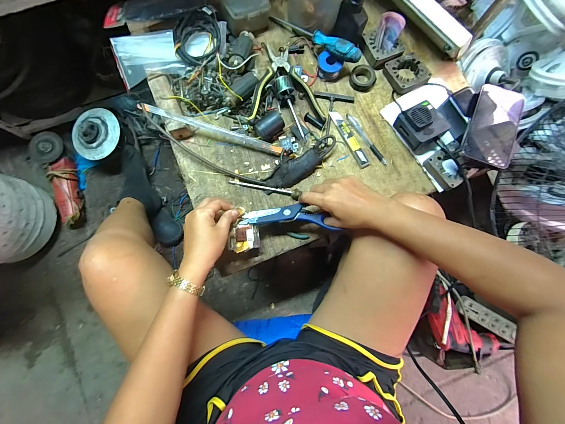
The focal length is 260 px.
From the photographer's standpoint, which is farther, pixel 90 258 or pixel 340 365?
pixel 340 365

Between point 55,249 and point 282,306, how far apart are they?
0.73 metres

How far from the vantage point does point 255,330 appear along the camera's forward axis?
22.74 inches

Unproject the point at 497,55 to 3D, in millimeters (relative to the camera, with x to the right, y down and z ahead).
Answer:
(522, -380, 624)

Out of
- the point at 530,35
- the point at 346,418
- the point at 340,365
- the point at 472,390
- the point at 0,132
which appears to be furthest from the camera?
the point at 0,132

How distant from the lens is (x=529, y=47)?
63.9 cm

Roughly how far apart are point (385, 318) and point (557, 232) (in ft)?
1.34

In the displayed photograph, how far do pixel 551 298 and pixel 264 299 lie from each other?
0.65 meters

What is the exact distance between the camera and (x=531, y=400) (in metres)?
0.23

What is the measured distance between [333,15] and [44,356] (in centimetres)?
117.1

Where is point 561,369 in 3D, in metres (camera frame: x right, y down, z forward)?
(0.243, 0.137, 0.223)

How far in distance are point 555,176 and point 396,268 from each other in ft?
1.56

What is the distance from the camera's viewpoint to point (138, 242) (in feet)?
1.44

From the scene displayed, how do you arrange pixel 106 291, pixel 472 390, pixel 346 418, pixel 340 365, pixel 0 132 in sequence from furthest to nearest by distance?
1. pixel 0 132
2. pixel 472 390
3. pixel 340 365
4. pixel 106 291
5. pixel 346 418

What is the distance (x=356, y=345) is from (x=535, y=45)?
0.83m

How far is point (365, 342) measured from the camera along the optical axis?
0.43m

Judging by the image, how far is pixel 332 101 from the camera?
55.1 cm

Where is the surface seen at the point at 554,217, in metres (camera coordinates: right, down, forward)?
(0.605, 0.012, 0.570)

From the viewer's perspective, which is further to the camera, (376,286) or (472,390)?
(472,390)

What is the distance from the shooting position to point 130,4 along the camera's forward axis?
54.9 centimetres

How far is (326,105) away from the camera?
0.55m

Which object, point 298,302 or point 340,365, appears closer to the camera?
point 340,365

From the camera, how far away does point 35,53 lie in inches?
28.30
